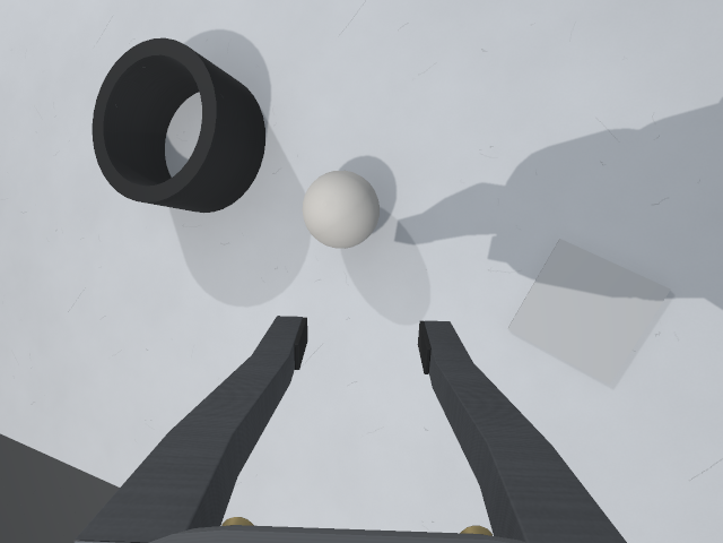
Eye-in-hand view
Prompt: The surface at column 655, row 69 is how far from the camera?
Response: About 19.5 centimetres

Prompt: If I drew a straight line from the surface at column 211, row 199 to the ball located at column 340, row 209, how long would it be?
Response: About 10.1 centimetres

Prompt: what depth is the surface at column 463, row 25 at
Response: About 22.6 centimetres

